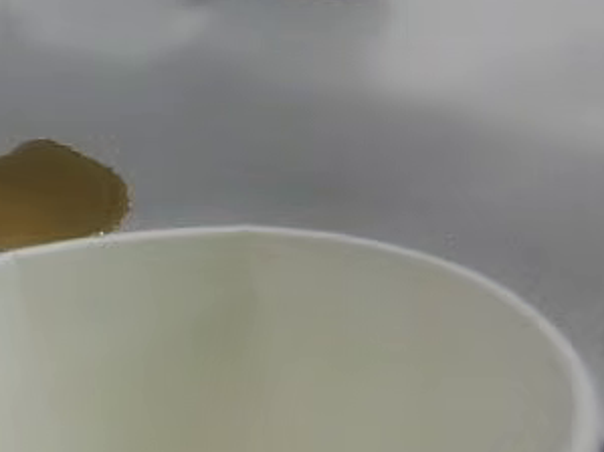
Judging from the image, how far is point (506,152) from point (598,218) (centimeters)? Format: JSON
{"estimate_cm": 2.7}

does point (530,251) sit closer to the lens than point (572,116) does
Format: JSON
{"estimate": true}

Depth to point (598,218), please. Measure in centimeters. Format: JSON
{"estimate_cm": 23.8}

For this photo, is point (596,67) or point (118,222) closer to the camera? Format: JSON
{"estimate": "point (118,222)"}

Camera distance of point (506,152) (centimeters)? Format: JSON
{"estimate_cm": 25.1}

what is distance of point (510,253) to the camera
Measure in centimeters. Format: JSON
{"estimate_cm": 22.6}

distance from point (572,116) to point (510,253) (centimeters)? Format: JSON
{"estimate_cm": 5.6}

